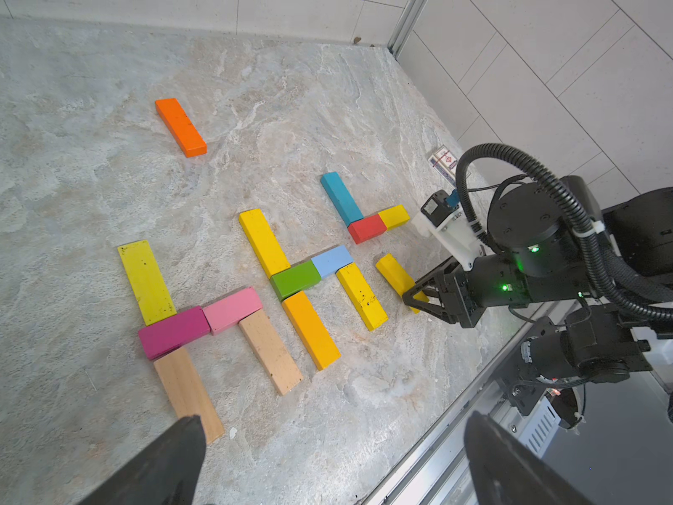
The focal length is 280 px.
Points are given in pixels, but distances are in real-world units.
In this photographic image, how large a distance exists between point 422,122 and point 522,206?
505 mm

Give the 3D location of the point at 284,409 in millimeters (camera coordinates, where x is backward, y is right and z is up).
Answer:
(-294, -55, -157)

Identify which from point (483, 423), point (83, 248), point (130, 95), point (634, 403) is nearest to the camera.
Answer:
point (483, 423)

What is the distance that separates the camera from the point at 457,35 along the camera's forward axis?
27.02 inches

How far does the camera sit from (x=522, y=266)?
9.96 inches

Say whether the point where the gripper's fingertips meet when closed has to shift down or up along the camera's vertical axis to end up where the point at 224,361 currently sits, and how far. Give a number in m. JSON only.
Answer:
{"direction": "down", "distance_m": 0.053}

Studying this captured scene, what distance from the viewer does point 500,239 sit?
25.0cm

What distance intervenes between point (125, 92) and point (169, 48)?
130mm

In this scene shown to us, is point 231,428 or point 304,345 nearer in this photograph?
point 231,428

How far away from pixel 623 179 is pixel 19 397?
0.911m

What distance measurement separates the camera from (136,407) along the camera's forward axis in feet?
0.814

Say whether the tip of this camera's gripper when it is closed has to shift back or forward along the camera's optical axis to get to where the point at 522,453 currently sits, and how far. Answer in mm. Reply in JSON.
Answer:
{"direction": "back", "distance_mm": 22}

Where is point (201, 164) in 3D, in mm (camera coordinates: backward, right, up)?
(-387, -183, 110)

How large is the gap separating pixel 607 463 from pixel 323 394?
1.497 feet

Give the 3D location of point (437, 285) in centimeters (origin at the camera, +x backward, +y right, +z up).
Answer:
(-35.0, 12.6, -4.0)

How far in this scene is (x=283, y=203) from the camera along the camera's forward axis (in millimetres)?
410

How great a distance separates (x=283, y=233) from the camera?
1.274ft

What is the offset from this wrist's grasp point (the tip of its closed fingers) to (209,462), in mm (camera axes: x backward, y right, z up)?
(-158, -116, -126)

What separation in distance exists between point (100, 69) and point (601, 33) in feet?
2.679

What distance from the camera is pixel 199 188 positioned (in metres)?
0.365

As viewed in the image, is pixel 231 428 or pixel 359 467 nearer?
pixel 231 428

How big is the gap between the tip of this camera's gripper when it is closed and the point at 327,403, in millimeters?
244

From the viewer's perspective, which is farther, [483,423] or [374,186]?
[374,186]

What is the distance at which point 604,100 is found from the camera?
1.779ft

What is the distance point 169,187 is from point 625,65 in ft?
2.527

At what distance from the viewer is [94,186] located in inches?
12.48

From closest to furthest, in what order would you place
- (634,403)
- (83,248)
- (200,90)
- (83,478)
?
(83,478) < (83,248) < (200,90) < (634,403)
